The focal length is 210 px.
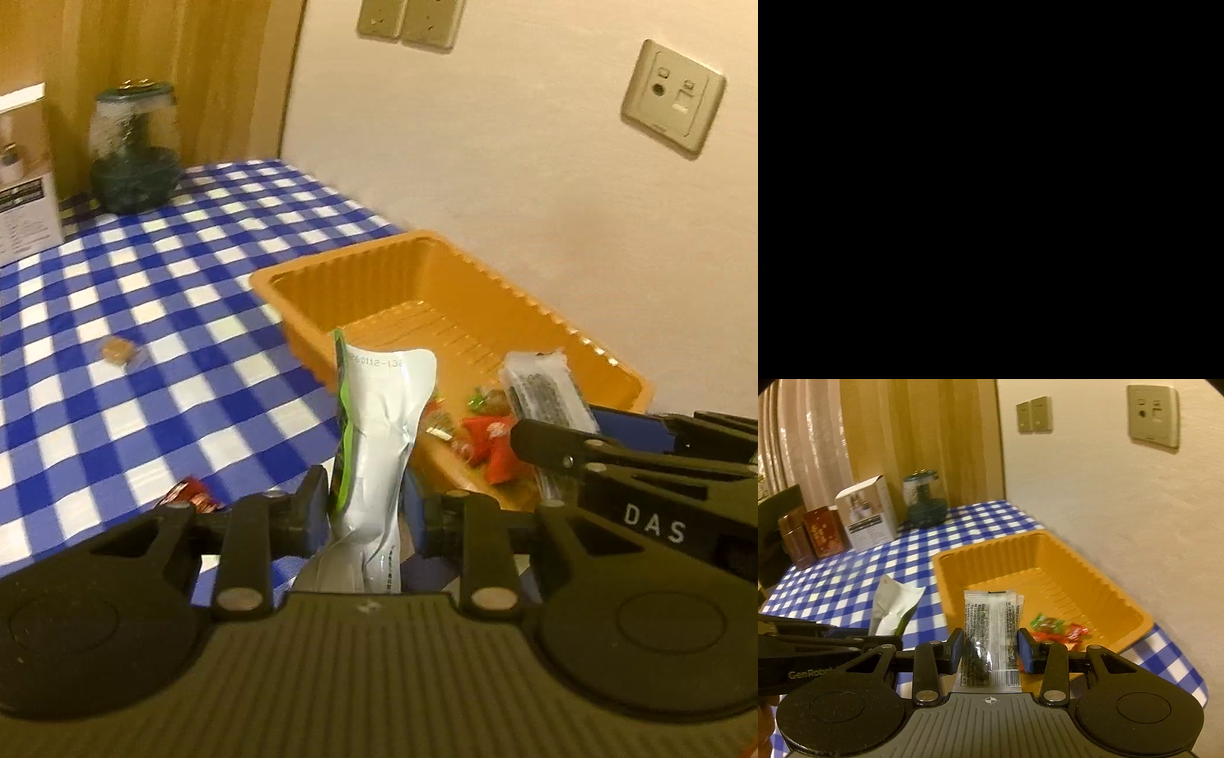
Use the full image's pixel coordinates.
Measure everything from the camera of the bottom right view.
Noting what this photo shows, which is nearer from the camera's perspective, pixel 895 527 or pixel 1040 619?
pixel 1040 619

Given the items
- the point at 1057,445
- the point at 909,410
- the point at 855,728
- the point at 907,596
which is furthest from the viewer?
the point at 909,410

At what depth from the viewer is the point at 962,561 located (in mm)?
371

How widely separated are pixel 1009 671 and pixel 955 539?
45.8 centimetres

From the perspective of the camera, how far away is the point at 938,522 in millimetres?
636

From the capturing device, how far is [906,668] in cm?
8.4

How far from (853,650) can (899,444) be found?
2.240 feet

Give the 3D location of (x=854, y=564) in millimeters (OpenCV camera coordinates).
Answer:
(-372, -44, 518)

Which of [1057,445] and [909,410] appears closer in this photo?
[1057,445]

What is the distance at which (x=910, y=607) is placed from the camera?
182 mm

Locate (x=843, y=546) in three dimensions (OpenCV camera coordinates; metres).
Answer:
(-0.466, -0.107, 0.578)

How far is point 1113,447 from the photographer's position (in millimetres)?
255

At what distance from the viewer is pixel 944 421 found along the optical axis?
0.550 meters

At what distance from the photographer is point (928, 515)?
60.1 centimetres

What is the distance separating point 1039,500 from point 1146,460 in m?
0.354

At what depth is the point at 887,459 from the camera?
56.4 cm

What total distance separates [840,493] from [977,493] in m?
0.469

